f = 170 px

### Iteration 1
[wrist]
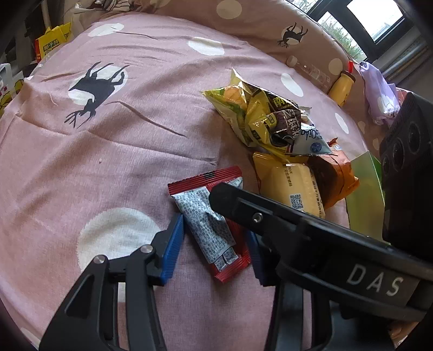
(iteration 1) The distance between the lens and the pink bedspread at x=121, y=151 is 12 centimetres.
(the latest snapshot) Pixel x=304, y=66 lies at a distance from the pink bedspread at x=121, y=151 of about 55 centimetres.

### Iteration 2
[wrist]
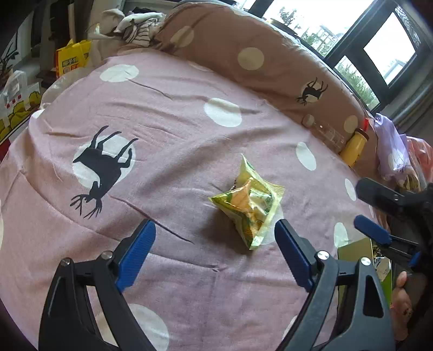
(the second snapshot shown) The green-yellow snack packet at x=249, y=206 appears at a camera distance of 16 centimetres.
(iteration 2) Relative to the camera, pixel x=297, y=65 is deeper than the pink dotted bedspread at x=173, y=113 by 13 centimetres.
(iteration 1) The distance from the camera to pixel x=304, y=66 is 39 centimetres.
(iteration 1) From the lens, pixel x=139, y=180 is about 12 centimetres away.
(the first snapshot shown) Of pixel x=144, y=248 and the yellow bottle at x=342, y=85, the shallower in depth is pixel x=144, y=248.
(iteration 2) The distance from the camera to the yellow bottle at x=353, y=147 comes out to 43 centimetres.
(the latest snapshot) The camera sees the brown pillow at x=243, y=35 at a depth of 32 centimetres.
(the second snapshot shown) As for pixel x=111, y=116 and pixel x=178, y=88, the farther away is pixel x=178, y=88.
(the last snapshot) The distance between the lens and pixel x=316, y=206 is 26 centimetres.
